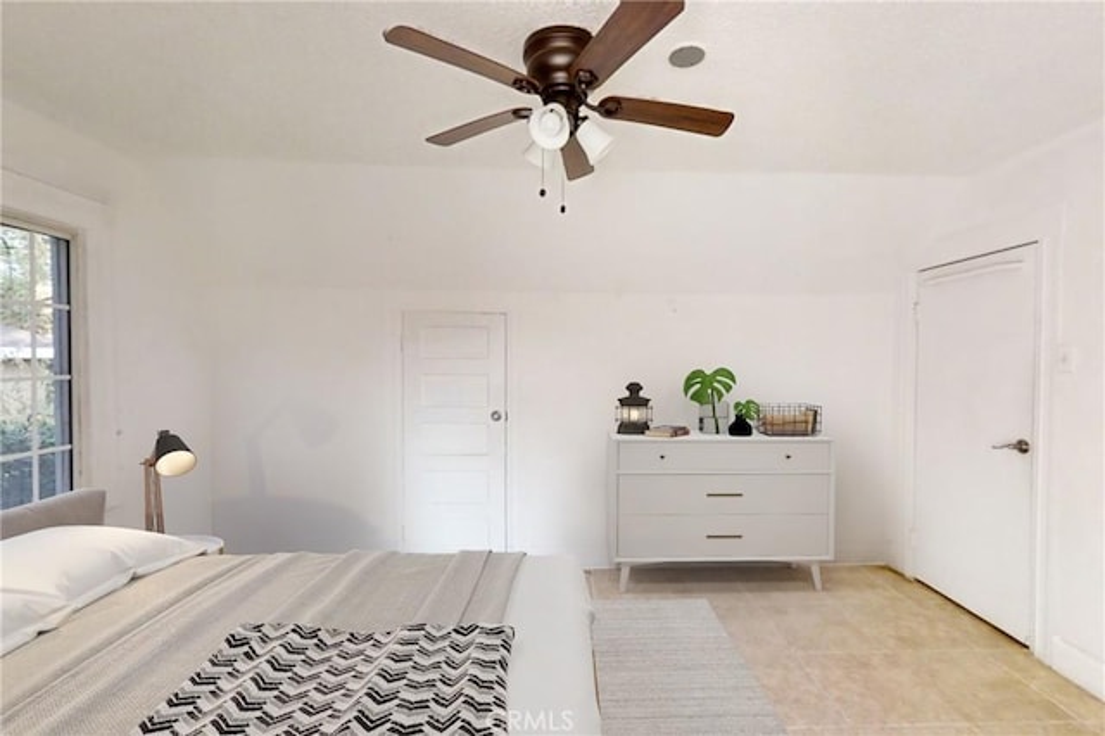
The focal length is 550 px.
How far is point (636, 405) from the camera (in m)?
3.461
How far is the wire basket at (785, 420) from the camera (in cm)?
332.8
